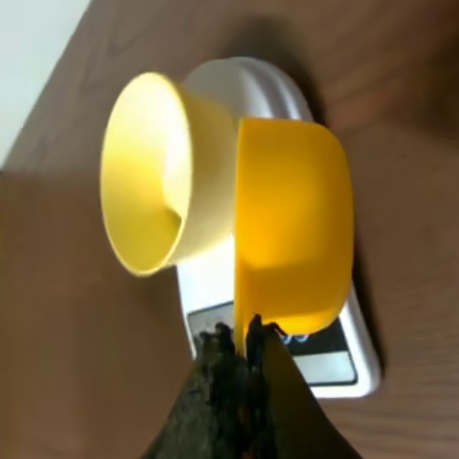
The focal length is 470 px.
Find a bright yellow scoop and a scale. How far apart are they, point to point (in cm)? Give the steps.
Bright yellow scoop: at (295, 227), depth ≈ 11.0 cm
Scale: at (243, 82), depth ≈ 27.9 cm
Gap in the image plane ≈ 7.7 cm
Depth gap = 27.9 - 11.0 = 16.9 cm
Distance = √(gap in the image plane² + depth gap²) = √(7.7² + 16.9²) = 18.6 cm
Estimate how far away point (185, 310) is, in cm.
35.2
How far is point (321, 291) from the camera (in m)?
0.111
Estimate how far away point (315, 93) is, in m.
0.284
